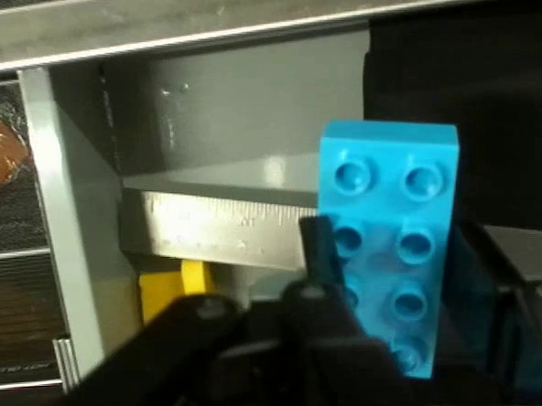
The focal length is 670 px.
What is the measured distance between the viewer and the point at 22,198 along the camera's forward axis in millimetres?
1105

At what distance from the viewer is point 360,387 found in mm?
90

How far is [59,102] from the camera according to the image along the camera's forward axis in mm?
228

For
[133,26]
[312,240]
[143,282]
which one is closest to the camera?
[312,240]

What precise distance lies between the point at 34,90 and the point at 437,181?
0.458 feet

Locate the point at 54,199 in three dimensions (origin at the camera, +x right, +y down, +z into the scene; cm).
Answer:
(-7.4, -0.1, 23.0)

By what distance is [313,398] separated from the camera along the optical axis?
0.099 meters

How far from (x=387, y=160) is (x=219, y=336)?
70 millimetres

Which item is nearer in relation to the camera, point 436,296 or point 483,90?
point 436,296

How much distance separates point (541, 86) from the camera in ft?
0.741

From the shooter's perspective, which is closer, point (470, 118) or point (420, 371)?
point (420, 371)

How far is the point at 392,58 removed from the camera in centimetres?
23.3

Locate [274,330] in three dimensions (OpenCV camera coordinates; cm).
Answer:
(0.1, 2.3, 12.1)

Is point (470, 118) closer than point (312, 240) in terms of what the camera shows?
No

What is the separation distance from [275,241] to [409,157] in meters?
0.090

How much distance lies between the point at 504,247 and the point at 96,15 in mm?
151

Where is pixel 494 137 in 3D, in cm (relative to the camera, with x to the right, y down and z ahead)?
(7.6, -2.2, 23.0)

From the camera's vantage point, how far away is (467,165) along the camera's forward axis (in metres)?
0.234

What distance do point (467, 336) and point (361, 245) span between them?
33mm

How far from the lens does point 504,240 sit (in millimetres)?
227

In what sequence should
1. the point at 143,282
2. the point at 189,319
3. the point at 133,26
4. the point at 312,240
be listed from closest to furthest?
the point at 189,319, the point at 312,240, the point at 133,26, the point at 143,282

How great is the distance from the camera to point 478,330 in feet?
0.468

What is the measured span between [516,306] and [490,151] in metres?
0.117
